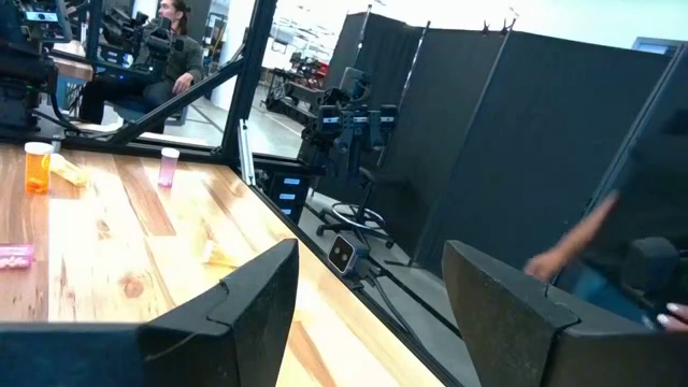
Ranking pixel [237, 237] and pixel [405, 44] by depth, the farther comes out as pixel [405, 44].
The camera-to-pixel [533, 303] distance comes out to 6.6cm.
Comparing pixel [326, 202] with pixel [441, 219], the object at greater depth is pixel [326, 202].
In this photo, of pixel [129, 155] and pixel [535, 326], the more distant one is pixel [129, 155].
